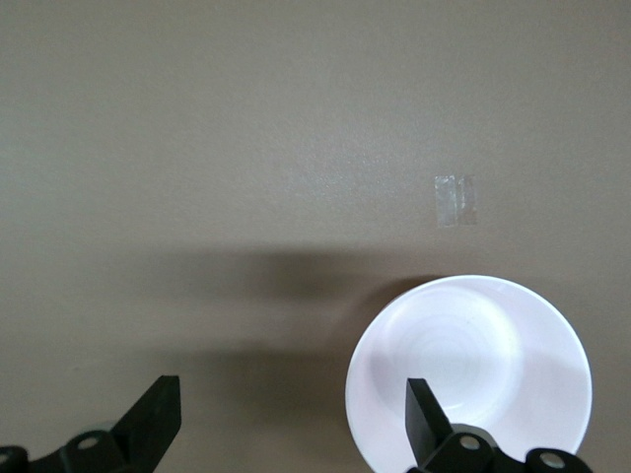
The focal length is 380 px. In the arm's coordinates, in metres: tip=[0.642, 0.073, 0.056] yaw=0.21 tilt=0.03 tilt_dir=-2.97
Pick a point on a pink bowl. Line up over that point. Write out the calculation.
Pink bowl: at (493, 365)
Spot straight below the gripper: (304, 334)
Error right in the picture: about 0.112 m
Error up in the picture: about -0.019 m
Picture right, in the arm's axes = (cos(yaw), sin(yaw)) = (cos(0.21), sin(0.21)) = (0.978, 0.208)
Picture up, in the arm's axes = (-sin(yaw), cos(yaw)) = (-0.208, 0.978)
Move = error right * picture right + error up * picture up = 0.112 * (0.978, 0.208) + (-0.019) * (-0.208, 0.978) = (0.113, 0.005) m
Goal = tip + move = (0.642, 0.073) + (0.113, 0.005) = (0.755, 0.078) m
Length of the move = sqrt(0.113^2 + 0.005^2) = 0.113 m
Already lined up (within 0.02 m)? 0.113 >= 0.02, so no
